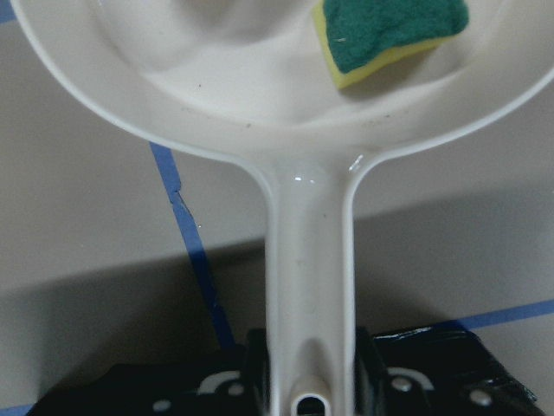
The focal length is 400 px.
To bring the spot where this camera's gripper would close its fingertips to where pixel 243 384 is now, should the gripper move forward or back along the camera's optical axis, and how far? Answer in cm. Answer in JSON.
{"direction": "back", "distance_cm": 4.5}

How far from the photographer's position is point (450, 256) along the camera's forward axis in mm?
236

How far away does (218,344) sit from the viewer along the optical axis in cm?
25.8

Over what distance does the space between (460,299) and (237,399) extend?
7.20 inches

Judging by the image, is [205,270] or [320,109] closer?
[320,109]

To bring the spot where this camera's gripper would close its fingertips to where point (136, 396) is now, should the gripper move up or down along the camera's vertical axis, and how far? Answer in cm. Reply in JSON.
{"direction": "down", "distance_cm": 5.6}

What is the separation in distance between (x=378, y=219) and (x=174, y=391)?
6.27 inches

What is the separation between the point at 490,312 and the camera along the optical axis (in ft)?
0.808

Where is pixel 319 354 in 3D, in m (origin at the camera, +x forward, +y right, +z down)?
(0.139, 0.015, 0.050)

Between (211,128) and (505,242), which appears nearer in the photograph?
(211,128)

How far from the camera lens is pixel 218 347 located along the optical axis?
10.17 inches

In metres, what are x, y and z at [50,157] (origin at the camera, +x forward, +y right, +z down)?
(0.221, -0.125, -0.029)

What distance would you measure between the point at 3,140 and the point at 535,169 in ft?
0.954

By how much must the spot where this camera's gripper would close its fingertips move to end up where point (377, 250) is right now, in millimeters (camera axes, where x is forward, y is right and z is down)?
(75, 46, -34)

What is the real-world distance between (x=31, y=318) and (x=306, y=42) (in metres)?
0.234

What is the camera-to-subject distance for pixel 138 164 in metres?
0.221

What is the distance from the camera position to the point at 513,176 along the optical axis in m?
0.221

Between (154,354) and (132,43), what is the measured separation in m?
0.187

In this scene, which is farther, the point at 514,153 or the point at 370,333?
the point at 370,333

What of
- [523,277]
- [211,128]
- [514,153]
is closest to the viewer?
[211,128]

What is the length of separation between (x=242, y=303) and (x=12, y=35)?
0.623 feet

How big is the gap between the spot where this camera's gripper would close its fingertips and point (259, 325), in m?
0.097

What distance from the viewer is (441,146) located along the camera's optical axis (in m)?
0.217

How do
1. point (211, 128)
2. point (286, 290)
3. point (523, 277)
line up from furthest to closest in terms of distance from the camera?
point (523, 277) > point (211, 128) > point (286, 290)

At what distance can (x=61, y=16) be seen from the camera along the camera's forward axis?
16.7cm

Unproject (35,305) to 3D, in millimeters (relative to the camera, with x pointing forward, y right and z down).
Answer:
(250, -152, 60)

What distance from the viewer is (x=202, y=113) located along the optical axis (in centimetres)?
19.6
